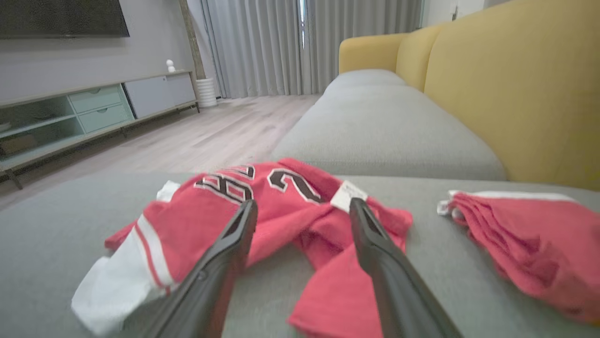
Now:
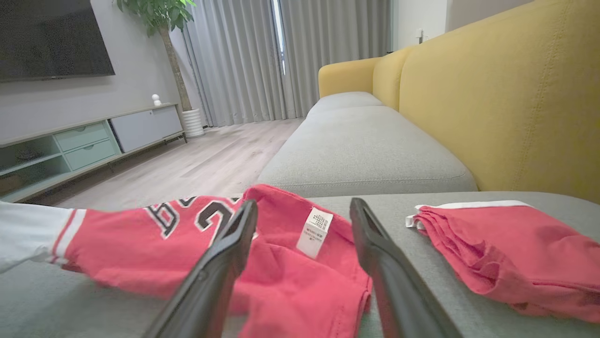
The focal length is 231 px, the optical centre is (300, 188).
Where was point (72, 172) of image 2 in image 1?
[86, 134]
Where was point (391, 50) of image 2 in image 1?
[420, 26]
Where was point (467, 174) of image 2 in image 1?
[497, 163]
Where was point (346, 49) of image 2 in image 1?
[371, 23]
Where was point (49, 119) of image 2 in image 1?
[63, 79]
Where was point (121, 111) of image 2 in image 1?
[135, 75]
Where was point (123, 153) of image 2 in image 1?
[135, 118]
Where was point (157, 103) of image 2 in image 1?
[171, 69]
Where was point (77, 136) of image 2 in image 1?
[90, 98]
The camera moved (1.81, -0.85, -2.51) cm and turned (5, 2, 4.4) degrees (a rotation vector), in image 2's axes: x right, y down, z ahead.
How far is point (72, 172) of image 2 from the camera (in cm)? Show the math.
Same point in image 1: (86, 134)
Lens distortion: too large to triangulate
Depth by eye: about 169.3 cm
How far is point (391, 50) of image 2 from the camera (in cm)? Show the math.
Same point in image 1: (420, 26)
Lens distortion: small
With the camera's turn undone = (420, 26) rotated by (-5, -2, -4.4) degrees = (393, 49)
Disparity in x = 393 - 391 = 2 px, too small to triangulate
Depth by eye: about 306.7 cm
